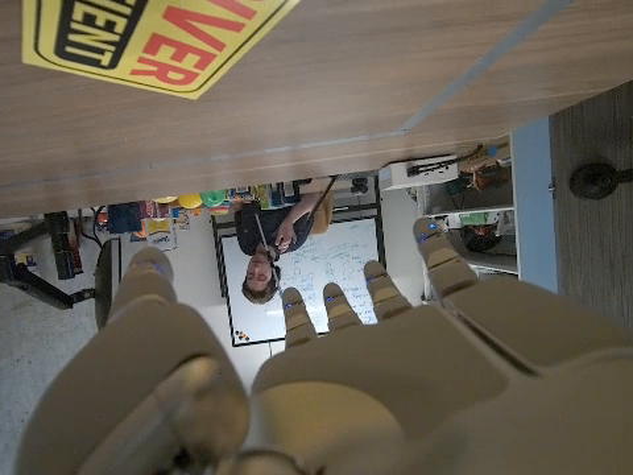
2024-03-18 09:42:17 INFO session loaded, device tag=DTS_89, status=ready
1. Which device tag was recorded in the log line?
DTS_89
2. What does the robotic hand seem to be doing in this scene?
Reaching out with open fingers
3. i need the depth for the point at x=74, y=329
135.8 cm
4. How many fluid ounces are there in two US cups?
Two US cups hold 16 US fluid ounces.
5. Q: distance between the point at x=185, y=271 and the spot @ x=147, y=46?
244.9 cm
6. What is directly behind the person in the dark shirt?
A whiteboard with writing on it
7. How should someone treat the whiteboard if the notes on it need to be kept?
Avoid rubbing its surface, so the writing isn't smudged or erased.
